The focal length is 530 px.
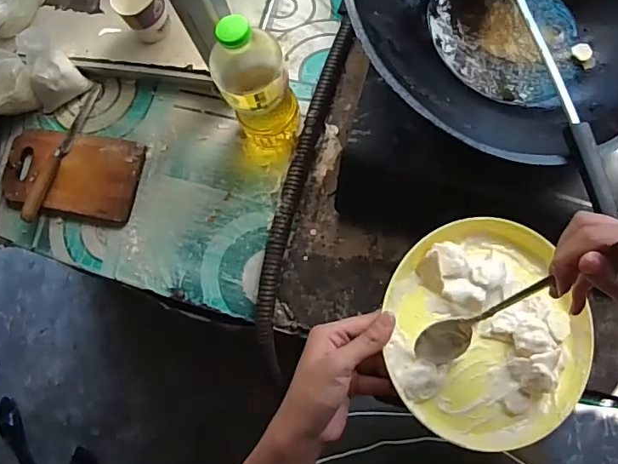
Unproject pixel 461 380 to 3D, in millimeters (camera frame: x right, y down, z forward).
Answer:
(116, 114, 377)

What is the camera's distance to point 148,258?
2.163ft

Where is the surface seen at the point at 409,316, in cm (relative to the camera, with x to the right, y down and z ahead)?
(7.6, 6.4, 39.0)

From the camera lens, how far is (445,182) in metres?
0.575

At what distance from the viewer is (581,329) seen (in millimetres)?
395

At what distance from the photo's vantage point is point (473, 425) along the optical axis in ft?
1.197

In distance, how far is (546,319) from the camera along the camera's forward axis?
0.389 meters

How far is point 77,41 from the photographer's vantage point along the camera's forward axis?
2.233 ft

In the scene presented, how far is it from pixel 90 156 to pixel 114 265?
0.149 m

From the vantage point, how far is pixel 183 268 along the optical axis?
25.69 inches

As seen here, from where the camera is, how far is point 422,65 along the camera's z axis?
50.9cm

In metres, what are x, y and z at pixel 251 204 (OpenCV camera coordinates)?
(-0.073, -0.035, 0.659)

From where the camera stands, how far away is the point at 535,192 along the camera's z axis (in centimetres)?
55.1
